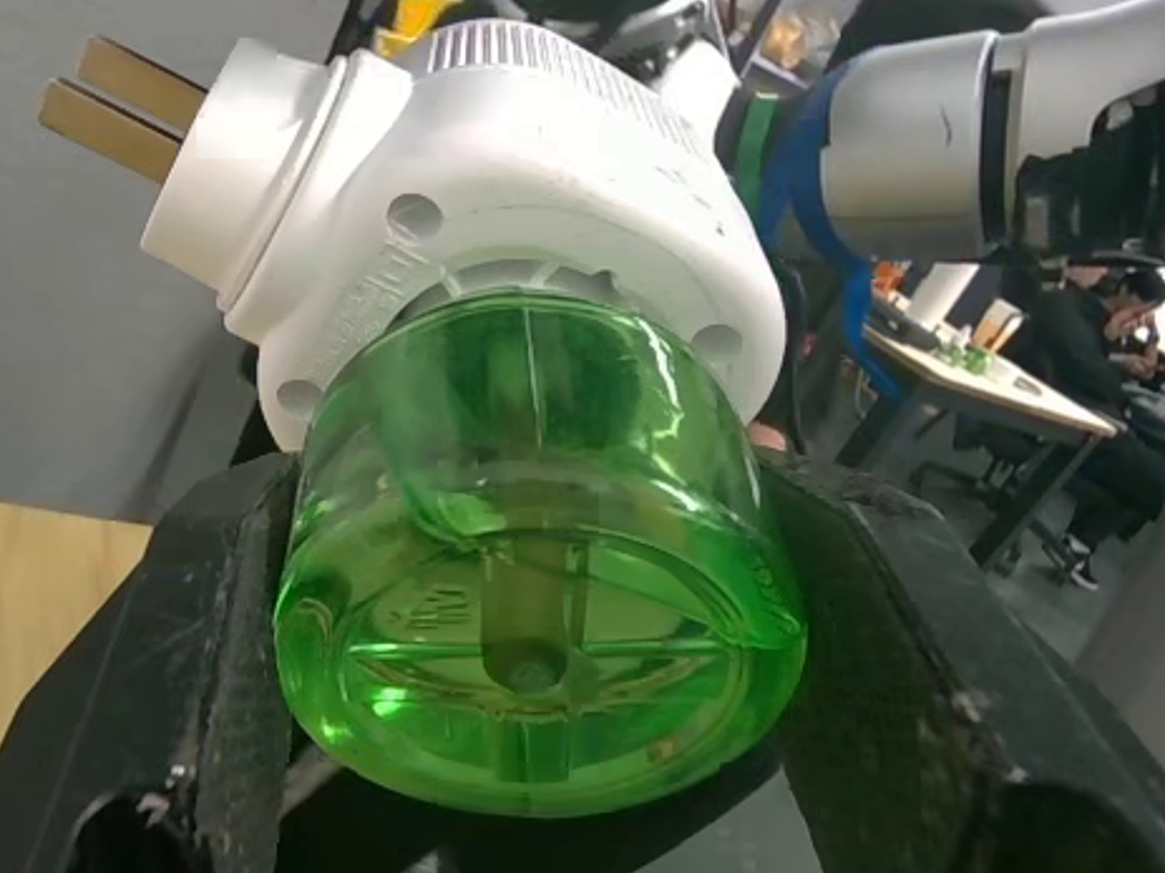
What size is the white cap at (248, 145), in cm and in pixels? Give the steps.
Actual span ≈ 2.6 cm
Endpoints: (188, 272), (290, 59)
Span in pixels = sqrt((290 - 188)^2 + (272 - 59)^2) = 236 px
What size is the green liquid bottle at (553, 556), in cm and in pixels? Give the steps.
Actual span ≈ 4.7 cm
Endpoints: (509, 813), (596, 305)
Span in pixels = sqrt((596 - 509)^2 + (813 - 305)^2) = 515 px
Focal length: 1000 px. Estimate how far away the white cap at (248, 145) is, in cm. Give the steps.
Depth = focal length * actual span / span in pixels = 1000 * 2.6 / 236 = 11.0 cm
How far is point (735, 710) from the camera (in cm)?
8.2
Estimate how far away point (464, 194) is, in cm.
9.7
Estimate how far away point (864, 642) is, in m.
0.07
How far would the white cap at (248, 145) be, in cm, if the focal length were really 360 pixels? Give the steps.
Depth = focal length * actual span / span in pixels = 360 * 2.6 / 236 = 4.0 cm
